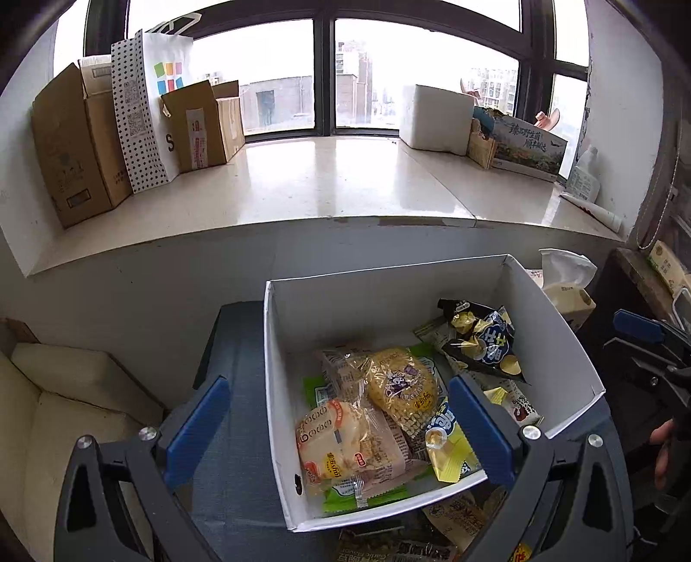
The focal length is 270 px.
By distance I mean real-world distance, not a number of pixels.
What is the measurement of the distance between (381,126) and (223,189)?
58.2 centimetres

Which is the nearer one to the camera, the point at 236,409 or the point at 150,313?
the point at 236,409

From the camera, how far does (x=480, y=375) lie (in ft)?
0.796

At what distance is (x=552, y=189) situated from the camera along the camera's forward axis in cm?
50.3

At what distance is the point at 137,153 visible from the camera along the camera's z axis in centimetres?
38.4

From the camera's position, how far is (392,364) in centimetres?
26.1

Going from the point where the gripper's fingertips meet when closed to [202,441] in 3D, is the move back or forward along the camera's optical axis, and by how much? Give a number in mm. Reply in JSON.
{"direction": "back", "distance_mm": 52}

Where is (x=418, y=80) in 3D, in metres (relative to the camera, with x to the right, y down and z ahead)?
(0.241, -0.683, 0.590)

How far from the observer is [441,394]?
0.261m

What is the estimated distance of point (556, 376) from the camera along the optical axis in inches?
8.28

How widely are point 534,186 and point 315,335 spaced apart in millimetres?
627

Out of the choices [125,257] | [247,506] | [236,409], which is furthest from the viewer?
[125,257]

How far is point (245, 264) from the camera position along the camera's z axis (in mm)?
339

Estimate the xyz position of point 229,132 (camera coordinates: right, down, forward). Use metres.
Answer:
(-0.268, -0.401, 0.503)

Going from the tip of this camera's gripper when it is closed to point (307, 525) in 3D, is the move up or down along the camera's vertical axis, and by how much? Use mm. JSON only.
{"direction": "down", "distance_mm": 90}

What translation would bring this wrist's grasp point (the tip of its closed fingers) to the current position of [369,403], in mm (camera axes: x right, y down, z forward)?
(25, 57, 91)

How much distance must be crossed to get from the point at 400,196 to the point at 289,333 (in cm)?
24.2

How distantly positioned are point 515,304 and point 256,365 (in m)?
0.332

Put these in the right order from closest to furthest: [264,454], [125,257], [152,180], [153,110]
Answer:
[264,454] → [125,257] → [153,110] → [152,180]

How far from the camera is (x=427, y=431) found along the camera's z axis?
0.666 feet

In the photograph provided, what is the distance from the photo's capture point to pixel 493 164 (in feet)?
1.747

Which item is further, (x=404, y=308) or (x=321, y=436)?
(x=404, y=308)

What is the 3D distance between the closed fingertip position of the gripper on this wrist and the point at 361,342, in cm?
19.0

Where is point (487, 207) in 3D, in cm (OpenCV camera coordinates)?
(23.0, -14.6, 35.5)

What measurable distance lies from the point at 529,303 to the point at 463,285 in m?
0.087

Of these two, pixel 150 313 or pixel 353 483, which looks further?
pixel 150 313

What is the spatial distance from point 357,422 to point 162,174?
604mm
